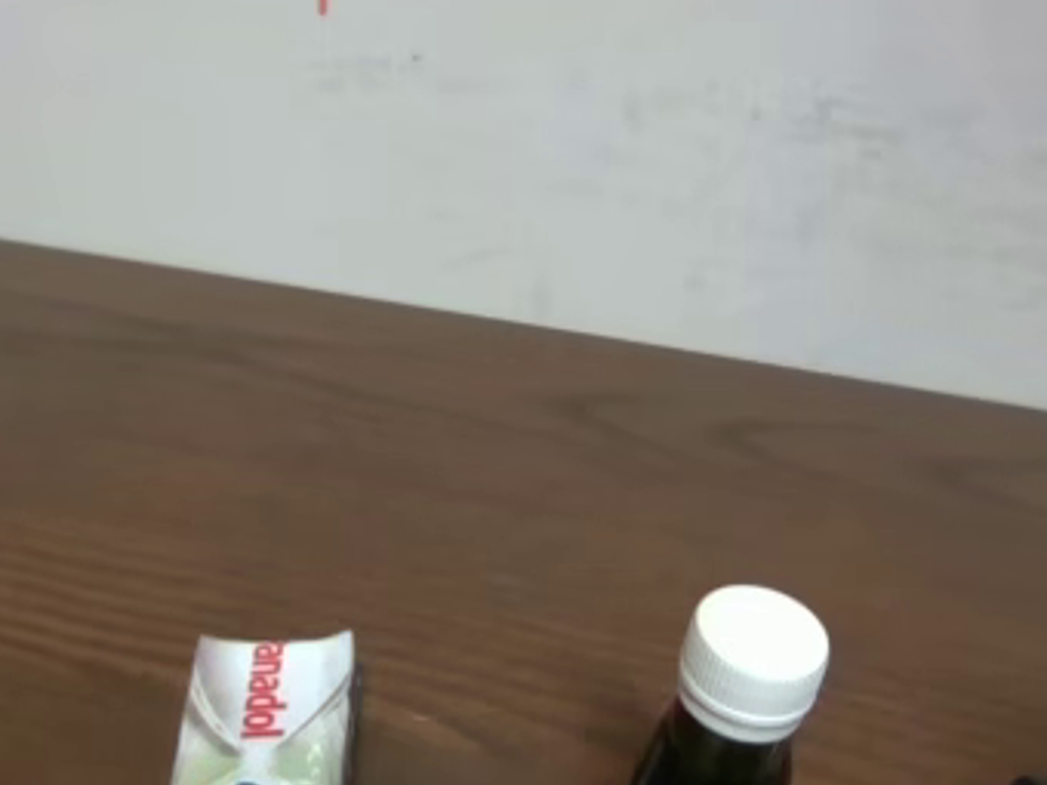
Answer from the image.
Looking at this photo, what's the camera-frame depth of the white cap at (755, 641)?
The depth is 213 mm.
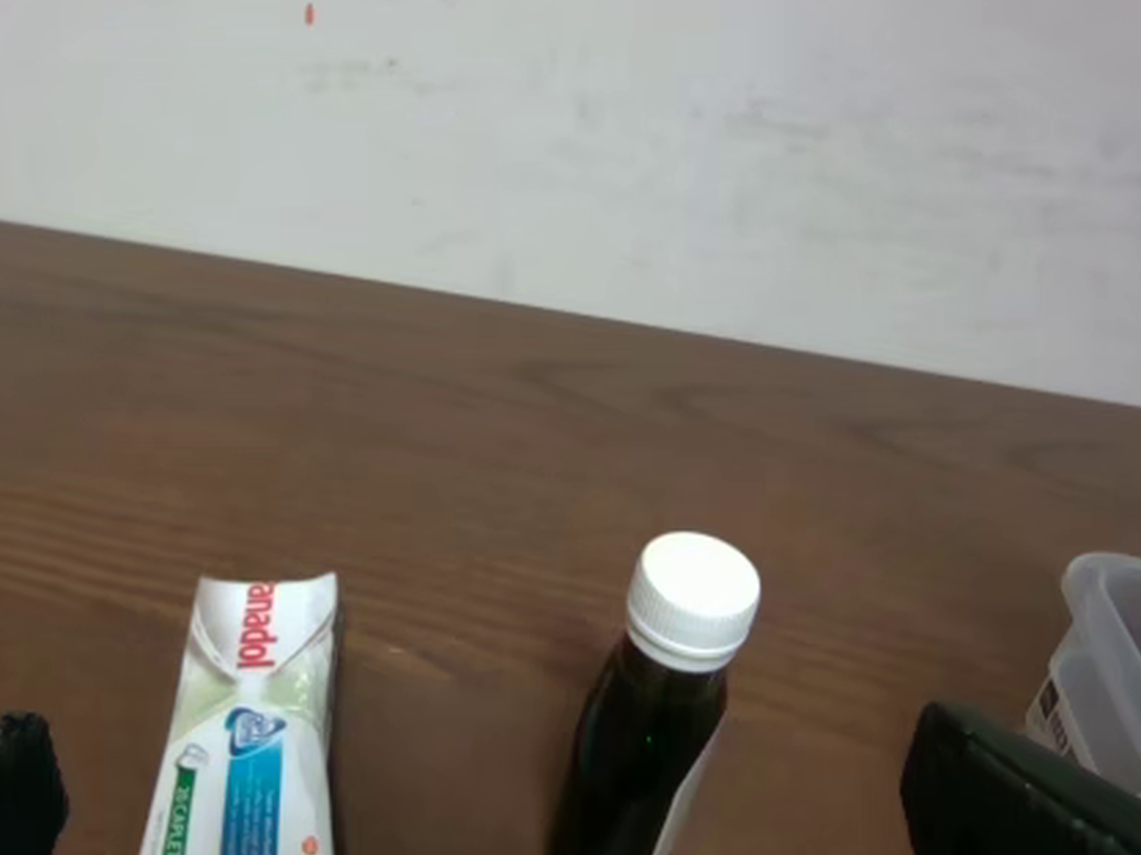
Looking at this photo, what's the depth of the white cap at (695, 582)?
The depth is 213 mm.
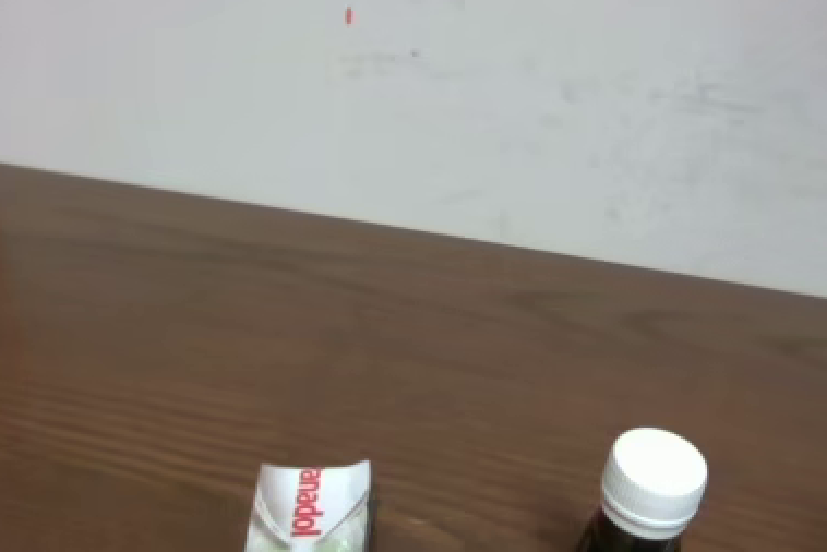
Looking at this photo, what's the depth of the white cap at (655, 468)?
The depth is 213 mm.
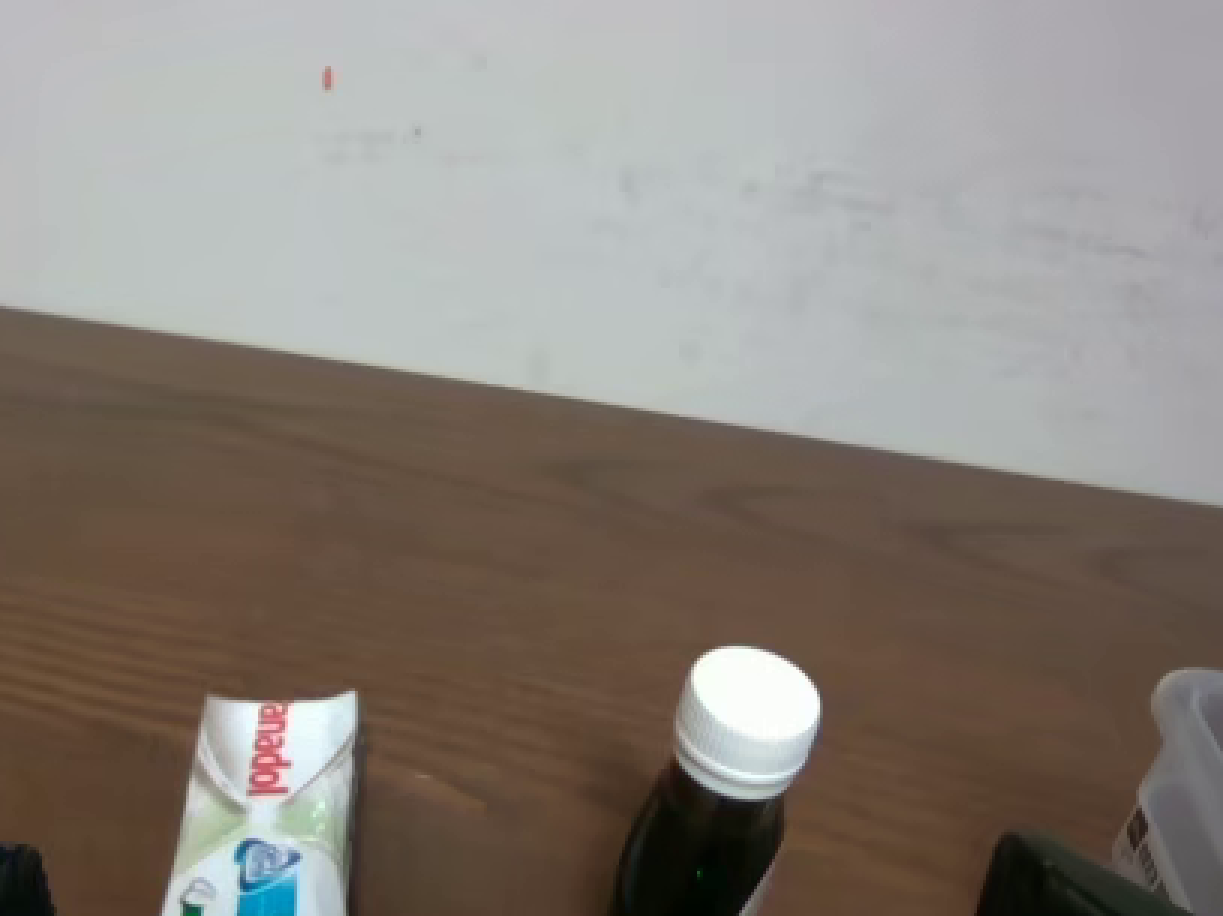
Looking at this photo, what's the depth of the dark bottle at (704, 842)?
The depth is 220 mm.
